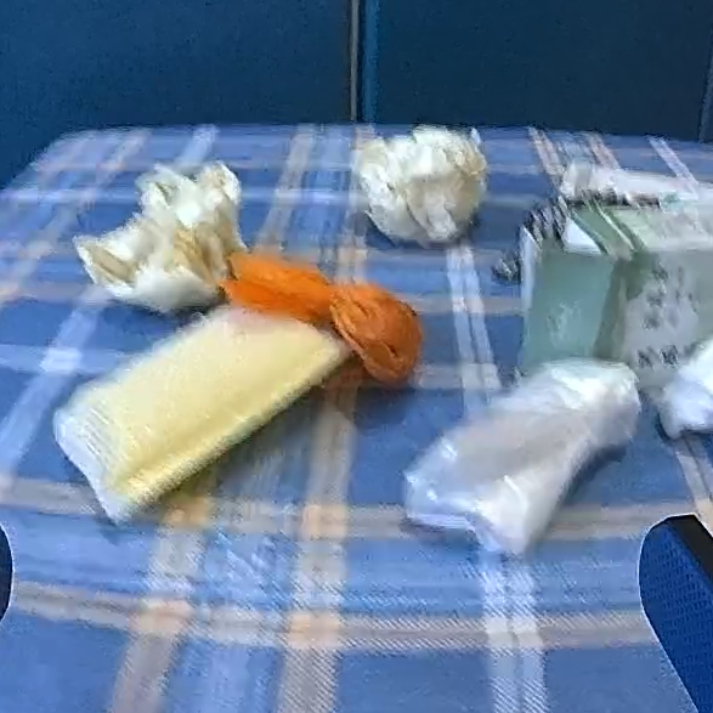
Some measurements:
### With x increasing to the right across the image, is the x-coordinate of the yellow pack greater than that of the paper ball?
no

### Someone told to hand over the left one of the paper ball and the yellow pack, as seen in this photo, gives the paper ball. Was that wrong?
yes

### If the robot turns its camera a little to the right, does the green carton at (654, 278) move toward the middle of the view?
yes

### To push the green carton at (654, 278) off the farther of the photo's left and right edges, which side of it do I poke, right or left?
right

### Pulled directly away from the camera, would the yellow pack lead the way ahead of the paper ball?
no

